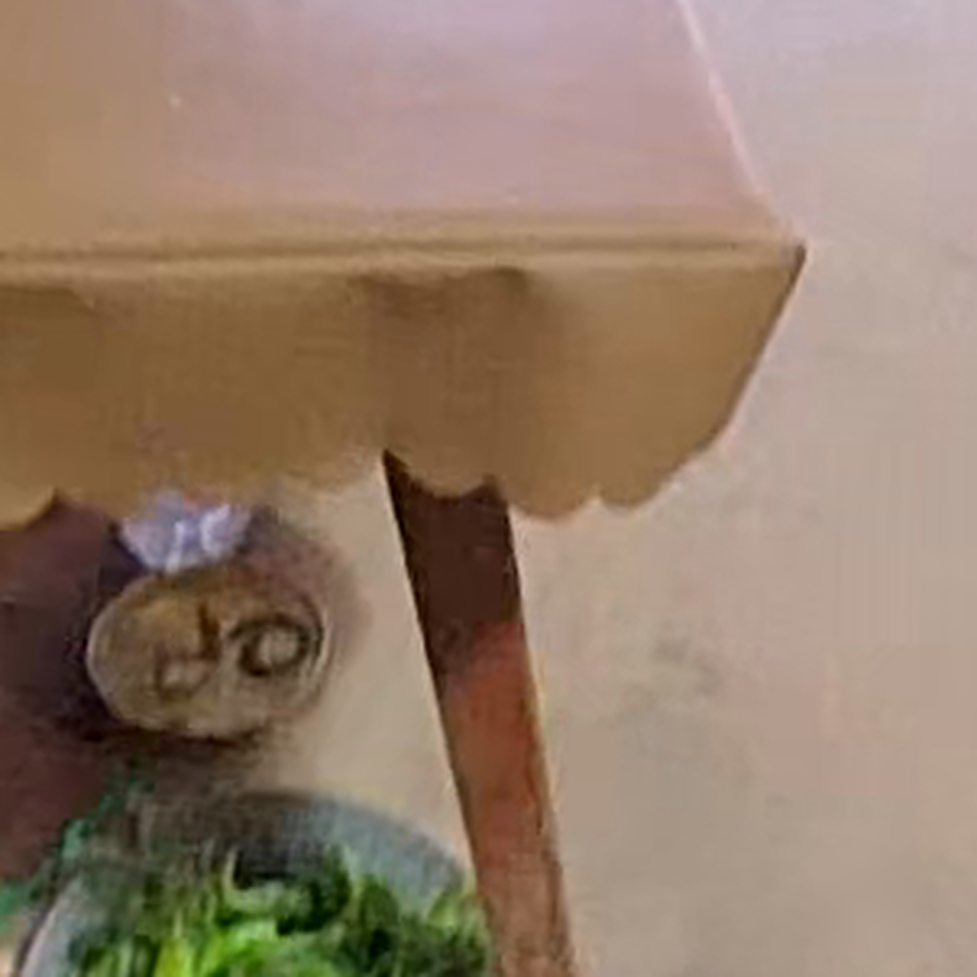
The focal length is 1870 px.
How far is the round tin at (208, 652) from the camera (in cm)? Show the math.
Opposite edges: (83, 651), (332, 651)
True span ≈ 15.9 cm
Apparent span = 332 - 83 = 249 px
Distance from the camera = focal length × true span / apparent span = 1870 × 15.9 / 249 = 119.4 cm
